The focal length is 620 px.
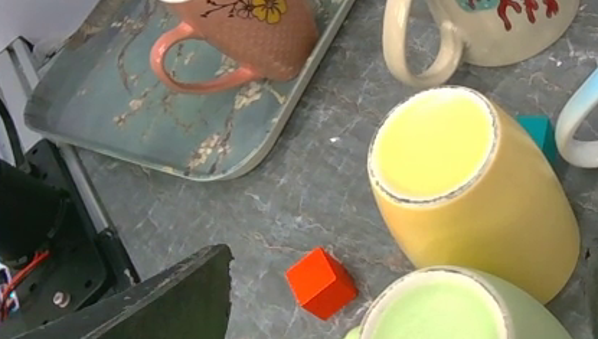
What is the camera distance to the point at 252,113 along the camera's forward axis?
0.468 m

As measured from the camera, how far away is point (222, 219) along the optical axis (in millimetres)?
435

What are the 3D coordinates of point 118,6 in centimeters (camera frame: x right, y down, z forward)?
(-17.3, -16.0, 66.0)

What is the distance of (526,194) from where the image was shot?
23.9 centimetres

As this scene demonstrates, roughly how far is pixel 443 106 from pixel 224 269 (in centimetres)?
13.3

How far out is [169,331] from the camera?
11.7 centimetres

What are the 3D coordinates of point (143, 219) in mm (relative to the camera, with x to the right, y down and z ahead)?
(-110, 37, 479)

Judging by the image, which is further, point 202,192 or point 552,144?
point 202,192

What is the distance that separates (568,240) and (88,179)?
398mm

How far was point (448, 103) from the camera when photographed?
247 mm

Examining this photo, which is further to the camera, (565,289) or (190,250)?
(190,250)

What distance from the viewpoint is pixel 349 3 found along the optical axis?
46.9 cm

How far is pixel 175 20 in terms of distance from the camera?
1.935 feet

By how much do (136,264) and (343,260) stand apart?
0.549 ft

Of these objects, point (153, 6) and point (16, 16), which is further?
point (16, 16)

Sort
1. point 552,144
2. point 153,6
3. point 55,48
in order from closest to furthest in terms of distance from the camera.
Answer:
1. point 552,144
2. point 153,6
3. point 55,48

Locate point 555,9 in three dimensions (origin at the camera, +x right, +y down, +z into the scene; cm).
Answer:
(14.9, -9.4, 34.6)

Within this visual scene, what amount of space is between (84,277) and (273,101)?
0.179 metres

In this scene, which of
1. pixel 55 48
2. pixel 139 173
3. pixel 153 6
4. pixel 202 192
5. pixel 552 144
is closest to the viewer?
pixel 552 144

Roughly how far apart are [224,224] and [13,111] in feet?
1.115

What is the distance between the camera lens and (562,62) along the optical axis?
350mm

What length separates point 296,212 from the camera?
15.88 inches

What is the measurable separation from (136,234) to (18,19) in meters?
0.389
